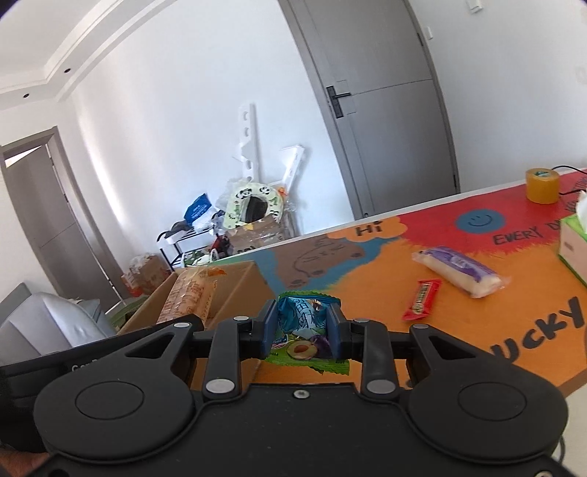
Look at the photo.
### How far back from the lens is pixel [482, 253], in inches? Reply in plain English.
From the viewpoint of this photo, pixel [482, 253] is 13 inches away.

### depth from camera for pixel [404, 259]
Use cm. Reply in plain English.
In camera coordinates, pixel [404, 259] has a depth of 41 centimetres.

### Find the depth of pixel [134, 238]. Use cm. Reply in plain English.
From the viewpoint of this photo, pixel [134, 238] is 243 centimetres away.

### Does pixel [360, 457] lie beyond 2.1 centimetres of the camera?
Yes

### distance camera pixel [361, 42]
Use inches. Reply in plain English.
The estimated depth of pixel [361, 42] from the camera is 58 inches.

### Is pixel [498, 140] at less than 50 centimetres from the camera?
No

